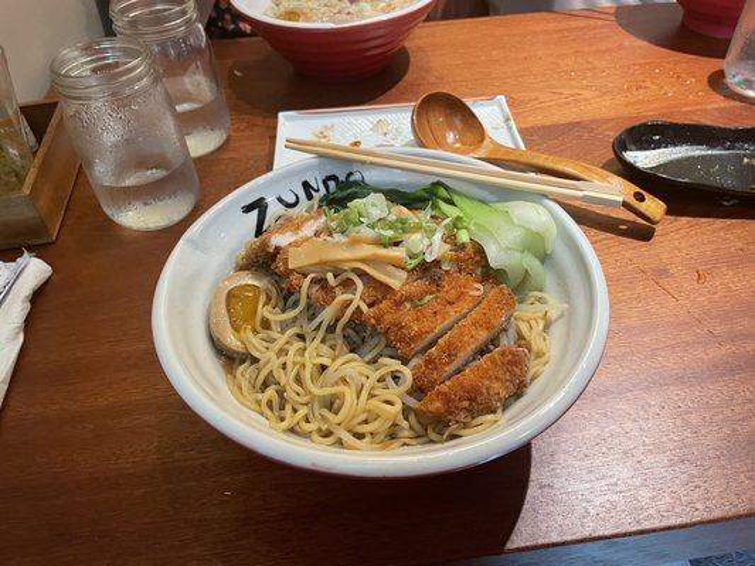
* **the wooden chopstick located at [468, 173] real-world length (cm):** 18
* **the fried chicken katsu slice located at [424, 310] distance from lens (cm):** 43
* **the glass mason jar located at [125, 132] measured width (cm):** 7
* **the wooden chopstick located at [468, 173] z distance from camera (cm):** 48
